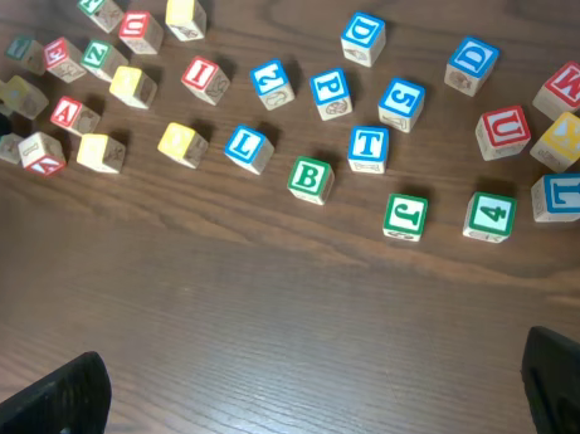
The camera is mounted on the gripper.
The true width of the green cube at x=404, y=218 is 3.1 cm.
